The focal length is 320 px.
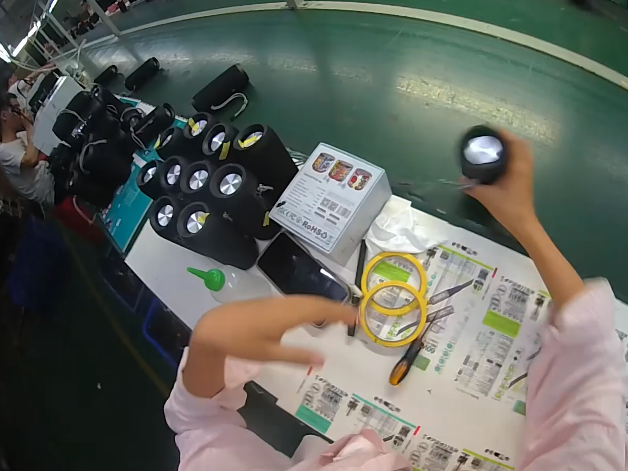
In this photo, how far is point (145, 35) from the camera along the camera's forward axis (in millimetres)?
1428

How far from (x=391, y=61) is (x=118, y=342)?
68.52 inches

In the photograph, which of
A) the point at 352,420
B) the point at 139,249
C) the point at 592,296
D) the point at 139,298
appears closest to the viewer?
the point at 592,296

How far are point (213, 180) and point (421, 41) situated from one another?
58.1 cm

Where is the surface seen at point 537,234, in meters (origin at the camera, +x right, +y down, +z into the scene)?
(0.255, -0.003, 0.307)

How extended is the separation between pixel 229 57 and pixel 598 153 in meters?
1.011

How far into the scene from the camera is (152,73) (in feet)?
3.462

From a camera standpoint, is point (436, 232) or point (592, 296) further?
point (436, 232)

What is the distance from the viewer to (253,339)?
0.264 metres

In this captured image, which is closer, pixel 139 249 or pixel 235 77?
pixel 139 249

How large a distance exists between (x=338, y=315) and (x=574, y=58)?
2.606 ft

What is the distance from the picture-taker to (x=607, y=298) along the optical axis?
0.246 meters

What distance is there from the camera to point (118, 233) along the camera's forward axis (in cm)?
75.8

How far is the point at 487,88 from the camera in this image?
535mm

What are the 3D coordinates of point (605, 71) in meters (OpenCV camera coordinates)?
(0.659, -0.408, 0.450)

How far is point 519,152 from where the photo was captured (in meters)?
0.324

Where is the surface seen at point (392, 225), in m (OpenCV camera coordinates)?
(0.118, -0.016, 0.475)

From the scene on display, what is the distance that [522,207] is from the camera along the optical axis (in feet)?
1.055

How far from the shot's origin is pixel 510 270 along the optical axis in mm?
397

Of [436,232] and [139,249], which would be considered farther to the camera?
[139,249]

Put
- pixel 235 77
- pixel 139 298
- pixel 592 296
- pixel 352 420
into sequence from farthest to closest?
pixel 139 298, pixel 235 77, pixel 352 420, pixel 592 296

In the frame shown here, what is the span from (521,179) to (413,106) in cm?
30.8

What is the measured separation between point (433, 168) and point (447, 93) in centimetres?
19.0
